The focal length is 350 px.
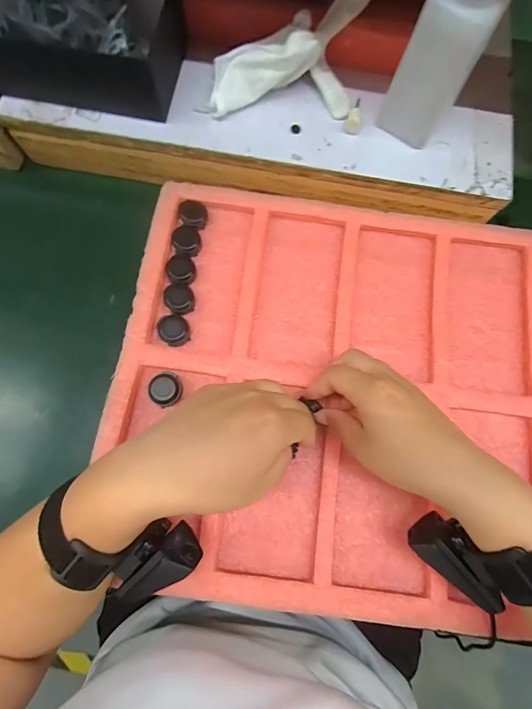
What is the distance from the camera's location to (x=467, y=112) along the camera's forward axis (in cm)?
35.1

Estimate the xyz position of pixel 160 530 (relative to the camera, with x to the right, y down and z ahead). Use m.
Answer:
(-0.076, 0.127, 0.255)

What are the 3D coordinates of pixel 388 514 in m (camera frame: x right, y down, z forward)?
(0.109, 0.142, 0.314)

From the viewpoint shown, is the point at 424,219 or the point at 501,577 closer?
the point at 501,577

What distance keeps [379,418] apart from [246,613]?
0.821ft

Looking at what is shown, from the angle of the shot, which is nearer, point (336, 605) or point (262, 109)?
point (336, 605)

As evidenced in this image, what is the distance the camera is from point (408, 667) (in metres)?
0.443

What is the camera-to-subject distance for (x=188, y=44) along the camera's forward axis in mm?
351

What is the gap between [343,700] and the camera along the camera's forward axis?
239 mm

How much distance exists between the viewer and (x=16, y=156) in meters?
0.372

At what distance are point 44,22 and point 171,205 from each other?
0.151 metres

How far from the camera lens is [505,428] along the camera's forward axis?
33.6cm

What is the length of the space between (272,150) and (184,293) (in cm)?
15.9

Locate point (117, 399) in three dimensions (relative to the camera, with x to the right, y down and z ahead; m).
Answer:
(-0.131, 0.040, 0.312)

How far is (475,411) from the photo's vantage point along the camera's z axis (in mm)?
330

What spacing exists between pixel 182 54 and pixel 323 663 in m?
0.575

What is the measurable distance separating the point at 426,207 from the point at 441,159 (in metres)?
0.043

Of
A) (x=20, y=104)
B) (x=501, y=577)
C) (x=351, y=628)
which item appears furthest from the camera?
(x=351, y=628)

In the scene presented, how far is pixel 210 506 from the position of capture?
0.217 meters

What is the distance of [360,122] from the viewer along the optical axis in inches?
13.49

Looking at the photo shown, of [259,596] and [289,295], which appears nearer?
[259,596]

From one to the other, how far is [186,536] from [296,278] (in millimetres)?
250

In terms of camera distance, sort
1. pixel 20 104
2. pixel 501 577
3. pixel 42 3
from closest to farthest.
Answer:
1. pixel 501 577
2. pixel 42 3
3. pixel 20 104
